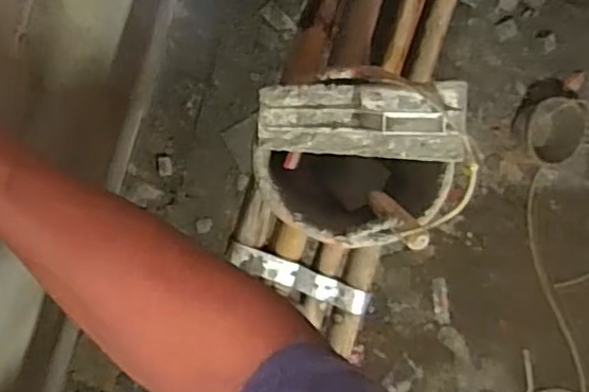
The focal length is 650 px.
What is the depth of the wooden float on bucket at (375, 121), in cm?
89.3
